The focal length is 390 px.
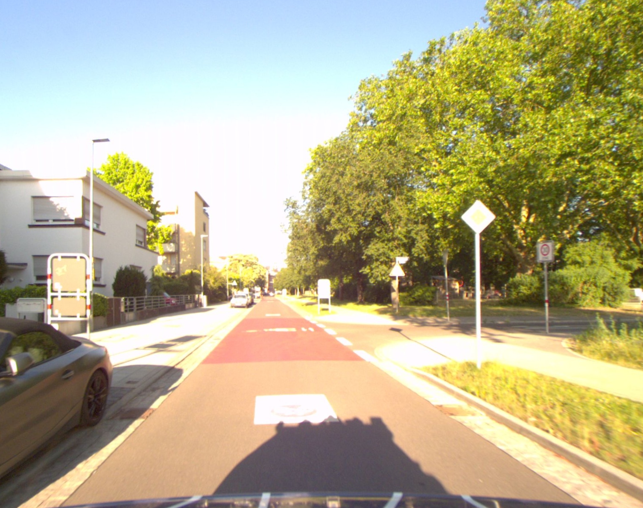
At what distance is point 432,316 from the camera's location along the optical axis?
20.4m

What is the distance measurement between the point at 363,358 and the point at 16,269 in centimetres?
1850

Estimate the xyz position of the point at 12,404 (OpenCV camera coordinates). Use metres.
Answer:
(-2.54, 1.22, 2.75)

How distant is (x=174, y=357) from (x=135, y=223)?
20.6 metres

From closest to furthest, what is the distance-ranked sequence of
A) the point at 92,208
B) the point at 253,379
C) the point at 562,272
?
the point at 253,379 < the point at 92,208 < the point at 562,272

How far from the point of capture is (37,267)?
18.9m

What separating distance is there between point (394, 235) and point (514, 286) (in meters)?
9.12

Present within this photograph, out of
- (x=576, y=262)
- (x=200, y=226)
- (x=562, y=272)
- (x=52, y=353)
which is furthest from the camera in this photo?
(x=200, y=226)

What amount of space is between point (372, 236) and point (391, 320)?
38.3 feet

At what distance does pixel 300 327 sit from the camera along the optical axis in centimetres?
1504

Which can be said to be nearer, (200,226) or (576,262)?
(576,262)

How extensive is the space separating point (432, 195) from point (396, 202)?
1970 mm

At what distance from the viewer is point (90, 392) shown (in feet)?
13.3

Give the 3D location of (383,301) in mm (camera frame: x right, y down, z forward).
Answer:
(4533, 3704, 30453)

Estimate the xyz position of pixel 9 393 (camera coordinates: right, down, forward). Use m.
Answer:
(-2.50, 1.10, 2.69)

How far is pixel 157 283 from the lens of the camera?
87.7 feet

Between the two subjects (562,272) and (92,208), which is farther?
(562,272)

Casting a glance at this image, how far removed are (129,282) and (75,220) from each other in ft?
13.5

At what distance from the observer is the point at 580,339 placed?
1070cm

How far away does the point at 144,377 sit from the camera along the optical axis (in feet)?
23.5

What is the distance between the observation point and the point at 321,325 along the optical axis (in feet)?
51.8

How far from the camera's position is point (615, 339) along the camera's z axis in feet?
30.7
